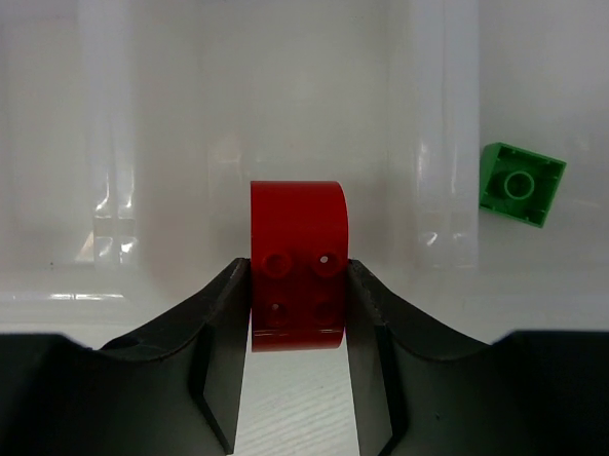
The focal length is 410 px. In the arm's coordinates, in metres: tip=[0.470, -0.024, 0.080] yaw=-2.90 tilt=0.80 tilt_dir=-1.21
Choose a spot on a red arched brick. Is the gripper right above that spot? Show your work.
Red arched brick: pixel (298, 265)
Going straight down, the gripper lands at: (296, 268)
Offset right in the image ≈ 0.003 m
Offset up in the image ≈ 0.004 m
Image right, in the arm's axes = (cos(yaw), sin(yaw)) = (cos(-2.90), sin(-2.90)) = (-0.971, -0.239)
Image up, in the arm's axes = (-sin(yaw), cos(yaw)) = (0.239, -0.971)
Move = offset right × image right + offset up × image up = 0.003 × (-0.971, -0.239) + 0.004 × (0.239, -0.971) = (-0.002, -0.005) m
New position = tip + move = (0.470, -0.024) + (-0.002, -0.005) = (0.468, -0.029) m
Length of the move = √((-0.002)² + (-0.005)²) = 0.005 m
Lined up (within 0.02 m)? 0.005 < 0.02, so yes
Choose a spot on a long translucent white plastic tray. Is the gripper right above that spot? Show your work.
Long translucent white plastic tray: pixel (177, 121)
Going straight down, the gripper lands at: (296, 268)
Offset right in the image ≈ -0.060 m
Offset up in the image ≈ 0.060 m
Image right, in the arm's axes = (cos(yaw), sin(yaw)) = (cos(-2.90), sin(-2.90)) = (-0.971, -0.239)
Image up, in the arm's axes = (-sin(yaw), cos(yaw)) = (0.239, -0.971)
Move = offset right × image right + offset up × image up = -0.060 × (-0.971, -0.239) + 0.060 × (0.239, -0.971) = (0.073, -0.044) m
New position = tip + move = (0.470, -0.024) + (0.073, -0.044) = (0.543, -0.068) m
Length of the move = √(0.073² + (-0.044)²) = 0.085 m
Lined up (within 0.02 m)? 0.085 ≥ 0.02, so no
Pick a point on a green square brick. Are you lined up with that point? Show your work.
Green square brick: pixel (522, 183)
Going straight down, the gripper lands at: (296, 268)
Offset right in the image ≈ 0.102 m
Offset up in the image ≈ 0.030 m
Image right, in the arm's axes = (cos(yaw), sin(yaw)) = (cos(-2.90), sin(-2.90)) = (-0.971, -0.239)
Image up, in the arm's axes = (-sin(yaw), cos(yaw)) = (0.239, -0.971)
Move = offset right × image right + offset up × image up = 0.102 × (-0.971, -0.239) + 0.030 × (0.239, -0.971) = (-0.092, -0.054) m
New position = tip + move = (0.470, -0.024) + (-0.092, -0.054) = (0.378, -0.078) m
Length of the move = √((-0.092)² + (-0.054)²) = 0.107 m
Lined up (within 0.02 m)? 0.107 ≥ 0.02, so no
